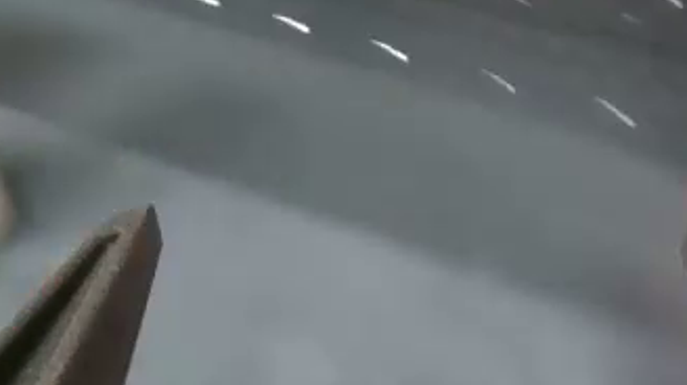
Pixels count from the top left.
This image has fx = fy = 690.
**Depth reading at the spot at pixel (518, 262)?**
13.8 in

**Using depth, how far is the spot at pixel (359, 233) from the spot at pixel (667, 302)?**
6.3 in

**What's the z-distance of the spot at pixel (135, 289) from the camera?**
4.3 in

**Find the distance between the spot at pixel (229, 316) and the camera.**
12.5 in

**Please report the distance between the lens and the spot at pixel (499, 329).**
12.4 in

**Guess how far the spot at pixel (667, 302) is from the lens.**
12.9 in

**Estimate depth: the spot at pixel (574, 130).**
16.8 in

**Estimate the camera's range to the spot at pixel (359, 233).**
14.4 in

